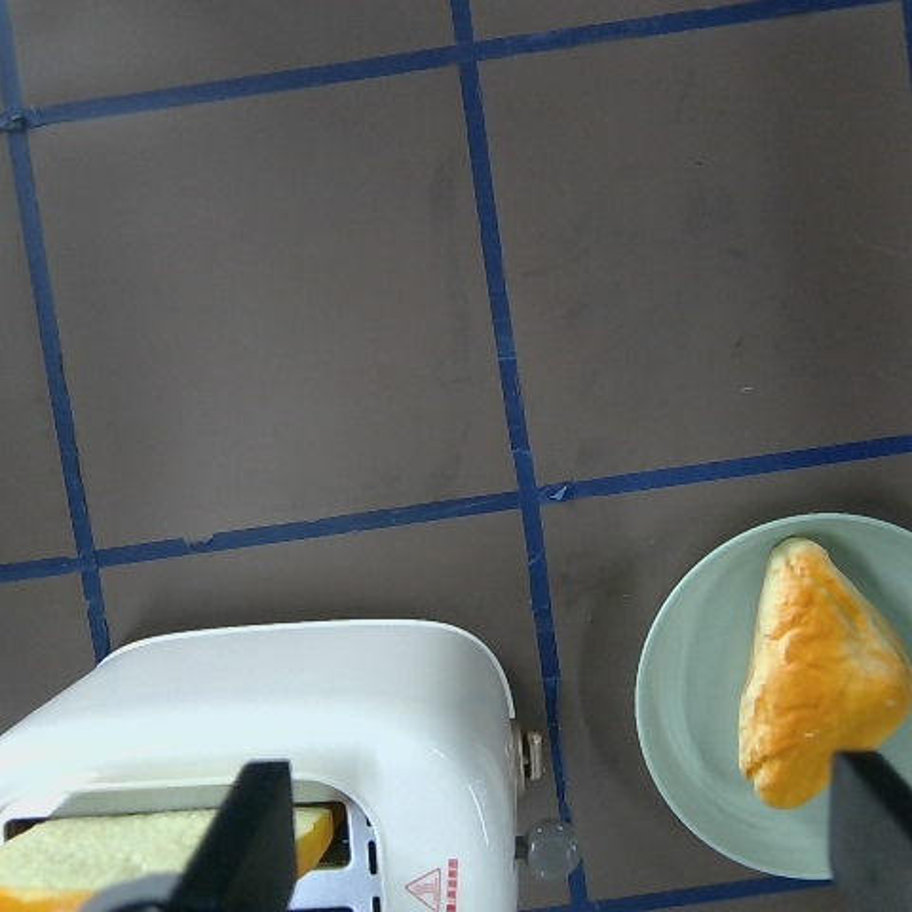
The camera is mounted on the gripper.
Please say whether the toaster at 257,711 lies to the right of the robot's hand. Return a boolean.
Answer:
False
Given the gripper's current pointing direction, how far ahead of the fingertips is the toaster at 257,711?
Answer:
~0.187 meters.
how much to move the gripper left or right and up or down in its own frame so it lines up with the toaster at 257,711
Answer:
Left by 0.106 meters / down by 0.061 meters.
